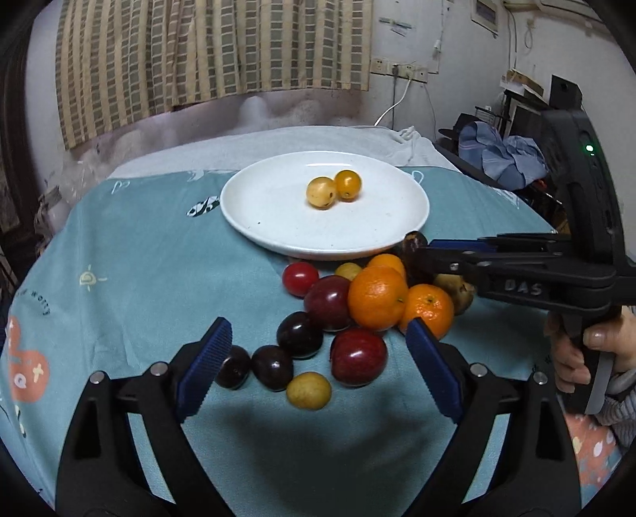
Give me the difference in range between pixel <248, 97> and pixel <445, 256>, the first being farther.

Around 28.1in.

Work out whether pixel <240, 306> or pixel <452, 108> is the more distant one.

Pixel <452, 108>.

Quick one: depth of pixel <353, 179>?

Around 11.7in.

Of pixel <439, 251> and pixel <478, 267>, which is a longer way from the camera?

Pixel <439, 251>.

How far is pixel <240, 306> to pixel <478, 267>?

Around 7.0in.

